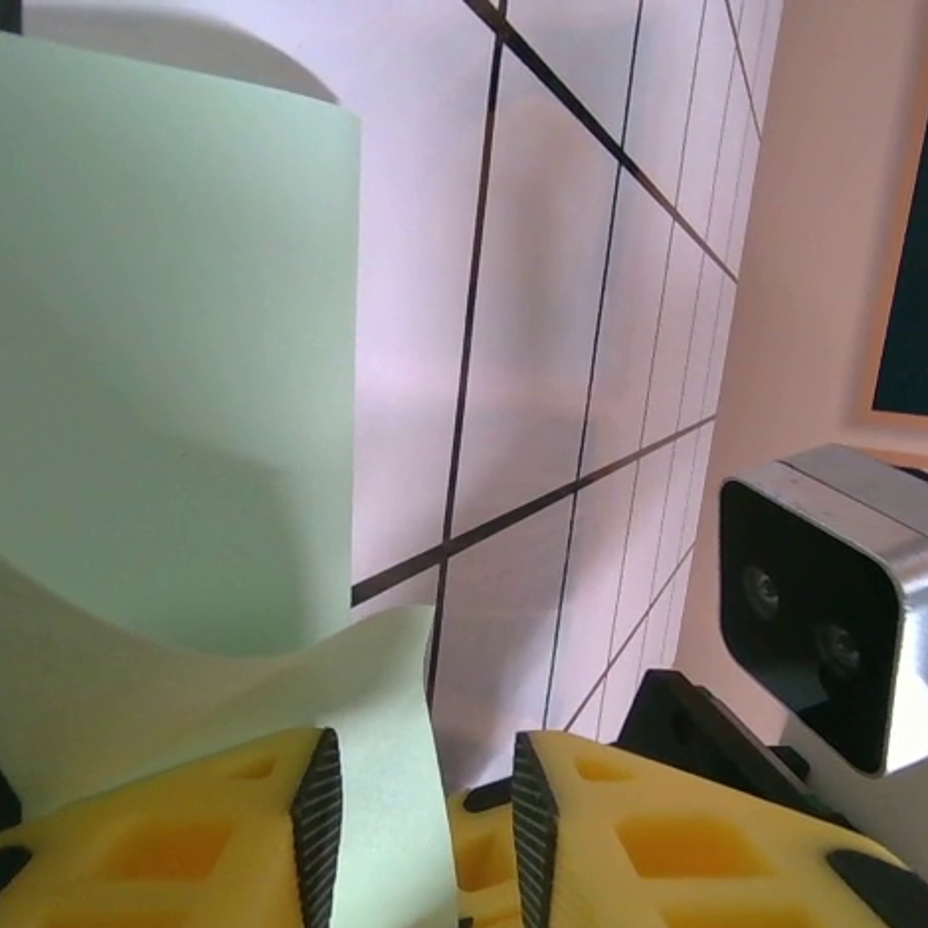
Query: Hey, is the hand aimed at the paper at [70, 262] to within about 4 cm? Reply YES or NO.
Result: NO
Query: Give me the depth of the paper at [70, 262].
Result: 7.1 cm
